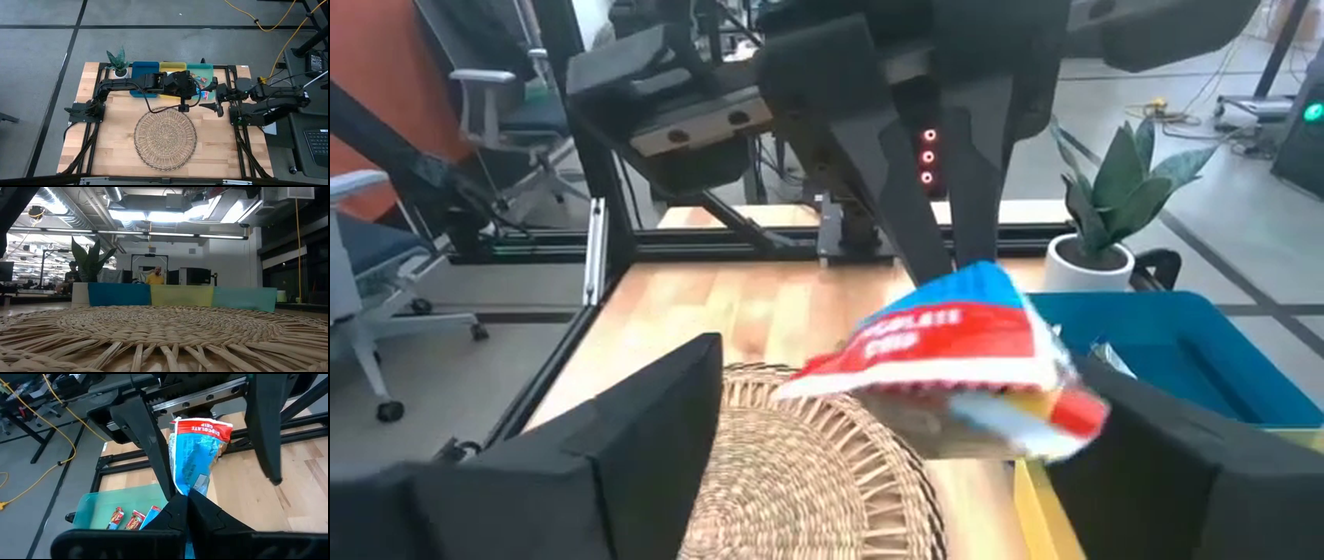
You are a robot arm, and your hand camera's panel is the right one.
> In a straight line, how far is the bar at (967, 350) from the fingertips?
1.6 in
